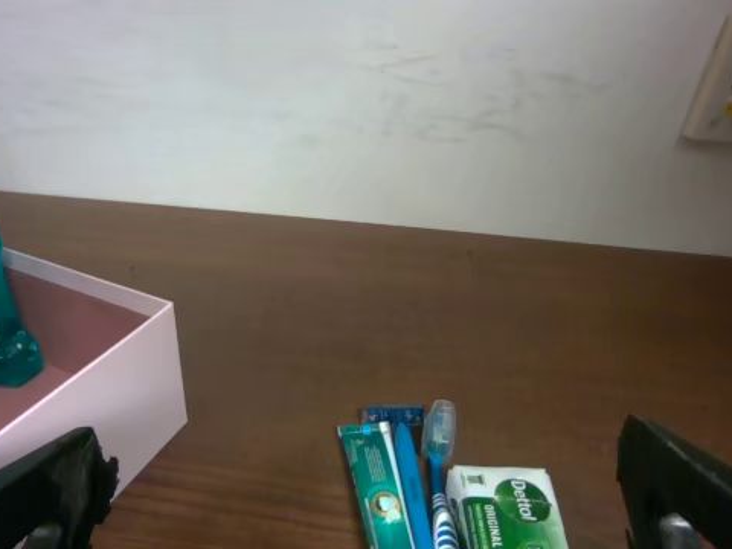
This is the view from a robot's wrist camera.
**Question:** Seen from behind a backlit sign showing this photo, does the green packet near 366,439 appear to the right or left of the green Dettol soap pack?
**Answer:** right

**Question:** Mirror this picture across its horizontal midline: is the green Dettol soap pack now right or left of centre?
**Answer:** right

